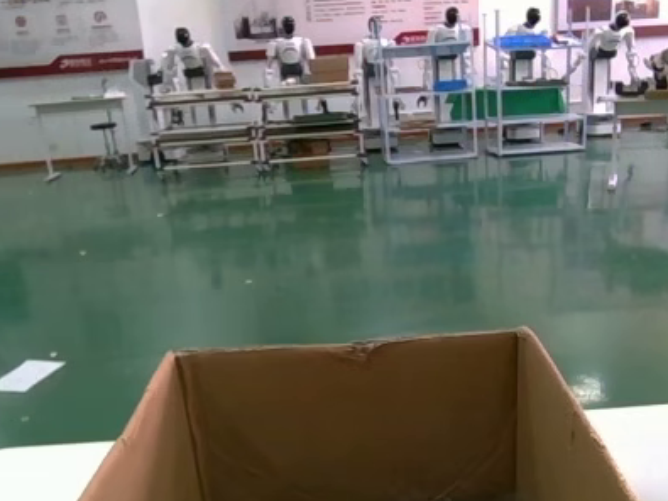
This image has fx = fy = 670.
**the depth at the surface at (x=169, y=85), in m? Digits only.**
6.394

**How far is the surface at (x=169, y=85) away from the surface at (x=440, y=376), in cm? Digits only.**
637.5

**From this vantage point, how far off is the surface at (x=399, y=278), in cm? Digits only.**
349.2

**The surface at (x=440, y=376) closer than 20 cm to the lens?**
no

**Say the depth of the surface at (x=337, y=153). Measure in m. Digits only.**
6.462

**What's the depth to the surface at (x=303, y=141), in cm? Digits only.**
636.3

